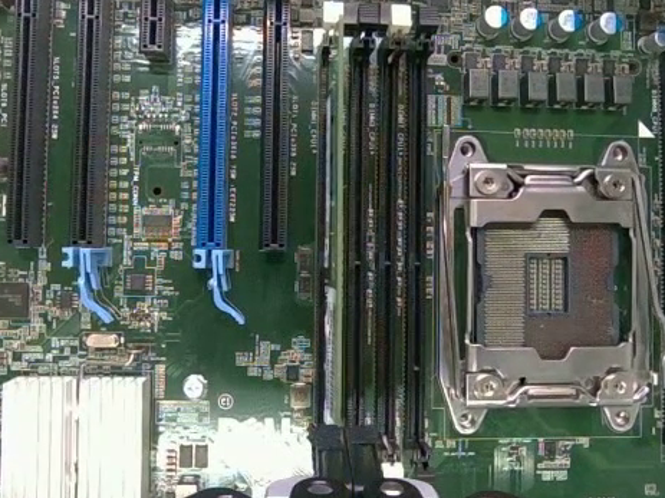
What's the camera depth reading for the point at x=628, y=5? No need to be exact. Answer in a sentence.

Its depth is about 21 cm.

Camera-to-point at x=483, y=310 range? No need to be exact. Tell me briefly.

About 20 cm.

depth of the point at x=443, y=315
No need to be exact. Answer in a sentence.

I'd say 20 cm.

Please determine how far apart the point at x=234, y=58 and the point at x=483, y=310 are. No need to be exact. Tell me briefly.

About 12 cm apart.

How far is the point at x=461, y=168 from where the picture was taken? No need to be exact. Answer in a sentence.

The camera is 20 cm from the point at x=461, y=168.

